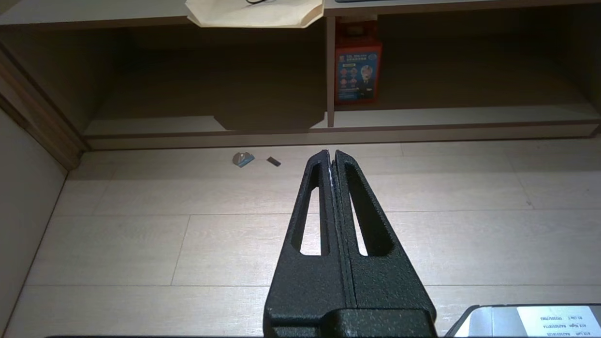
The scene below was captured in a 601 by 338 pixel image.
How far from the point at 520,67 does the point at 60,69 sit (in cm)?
145.4

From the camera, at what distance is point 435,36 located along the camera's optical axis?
121.1cm

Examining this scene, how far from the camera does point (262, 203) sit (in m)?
0.872

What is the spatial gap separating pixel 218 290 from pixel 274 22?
604 mm

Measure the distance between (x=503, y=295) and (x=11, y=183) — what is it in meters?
1.197

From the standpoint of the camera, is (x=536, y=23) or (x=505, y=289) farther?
(x=536, y=23)

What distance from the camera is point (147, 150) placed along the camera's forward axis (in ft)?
3.379

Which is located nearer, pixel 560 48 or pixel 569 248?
pixel 569 248

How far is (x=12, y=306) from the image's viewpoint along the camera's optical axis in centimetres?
72.8

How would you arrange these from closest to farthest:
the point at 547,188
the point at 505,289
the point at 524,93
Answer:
the point at 505,289, the point at 547,188, the point at 524,93

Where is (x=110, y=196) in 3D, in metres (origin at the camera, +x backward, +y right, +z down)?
(-0.920, -0.554, 0.080)

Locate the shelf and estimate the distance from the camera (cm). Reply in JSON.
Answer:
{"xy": [452, 114], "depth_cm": 94.1}

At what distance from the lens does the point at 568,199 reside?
2.685 feet

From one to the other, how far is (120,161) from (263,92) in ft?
1.679

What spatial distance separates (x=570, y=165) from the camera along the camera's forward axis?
35.03 inches

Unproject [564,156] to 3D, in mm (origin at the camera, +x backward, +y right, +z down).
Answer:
(-909, 779, -37)

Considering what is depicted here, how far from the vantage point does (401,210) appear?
832mm

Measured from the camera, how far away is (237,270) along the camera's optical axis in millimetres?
754
